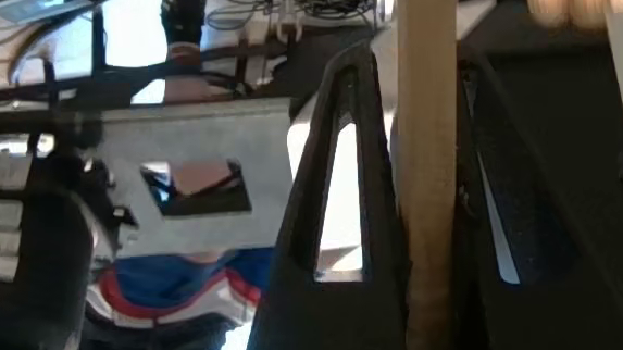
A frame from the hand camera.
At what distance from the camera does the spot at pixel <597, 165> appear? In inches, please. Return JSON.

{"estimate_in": 12.1}

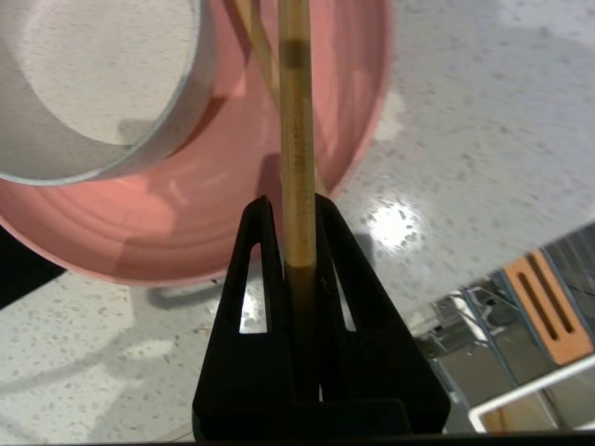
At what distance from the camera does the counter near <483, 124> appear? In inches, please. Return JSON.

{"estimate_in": 7.6}

